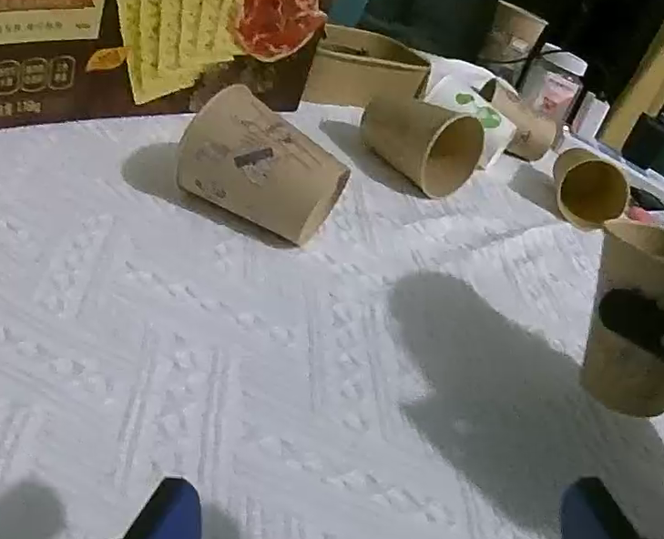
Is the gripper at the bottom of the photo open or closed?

The gripper is open.

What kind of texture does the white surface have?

It has a raised, knit-like texture with ridged lines and bumps.

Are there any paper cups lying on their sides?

Yes, some paper cups are lying on their sides.

What distance is there between the surface at (475, 276) and the cloth located at (204, 353)? I need it in mm.

198

